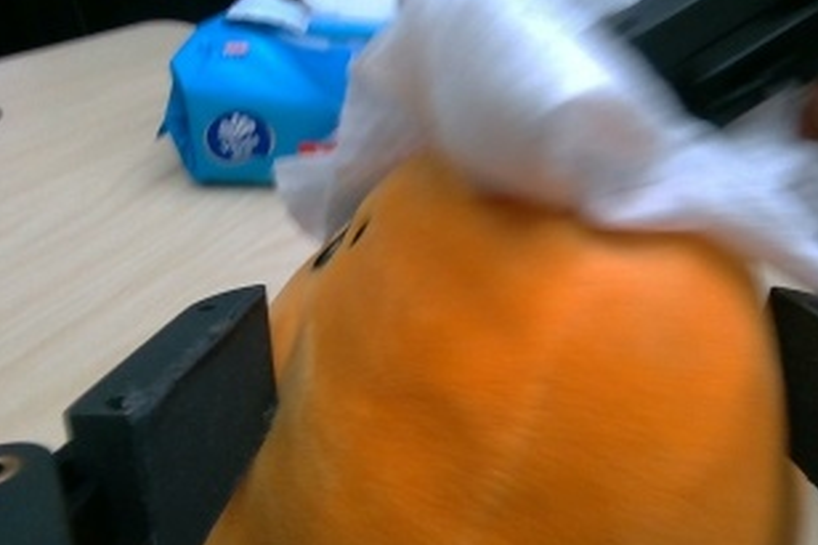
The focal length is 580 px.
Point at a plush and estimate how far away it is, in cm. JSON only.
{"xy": [527, 442], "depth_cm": 6.7}
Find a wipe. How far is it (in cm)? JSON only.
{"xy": [497, 81], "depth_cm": 7.7}
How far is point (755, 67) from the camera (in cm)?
8.4
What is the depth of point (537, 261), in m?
0.081
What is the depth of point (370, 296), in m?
0.093
